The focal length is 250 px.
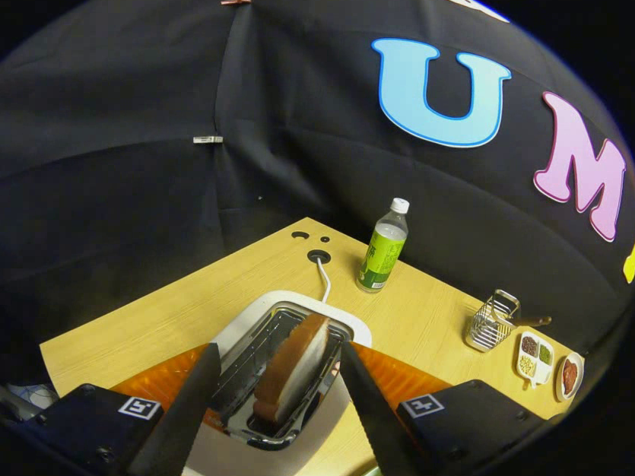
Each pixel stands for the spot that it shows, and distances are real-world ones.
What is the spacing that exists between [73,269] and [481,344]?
979mm

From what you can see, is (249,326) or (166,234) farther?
(166,234)

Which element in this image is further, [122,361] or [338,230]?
[338,230]

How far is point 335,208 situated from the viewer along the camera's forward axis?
72.6 centimetres

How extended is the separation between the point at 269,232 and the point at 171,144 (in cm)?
48.3

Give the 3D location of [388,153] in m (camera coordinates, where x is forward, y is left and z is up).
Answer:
(0.568, -0.179, 0.236)

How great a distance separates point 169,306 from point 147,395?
37.3cm

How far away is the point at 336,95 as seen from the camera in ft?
1.815

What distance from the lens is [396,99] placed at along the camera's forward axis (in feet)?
1.589

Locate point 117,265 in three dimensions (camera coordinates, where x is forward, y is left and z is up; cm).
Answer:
(53.7, 56.3, -8.5)

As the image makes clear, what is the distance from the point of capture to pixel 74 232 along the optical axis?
39.7 centimetres

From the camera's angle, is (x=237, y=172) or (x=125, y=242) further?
(x=237, y=172)

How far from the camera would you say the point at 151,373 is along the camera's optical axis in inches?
3.23

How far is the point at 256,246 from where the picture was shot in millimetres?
587

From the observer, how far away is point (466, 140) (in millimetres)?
447

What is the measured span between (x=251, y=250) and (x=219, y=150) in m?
0.409

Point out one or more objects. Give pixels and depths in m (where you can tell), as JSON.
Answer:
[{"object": "single toaster", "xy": [278, 390]}, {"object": "table", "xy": [157, 322], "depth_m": 0.337}]

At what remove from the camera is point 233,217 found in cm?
84.4
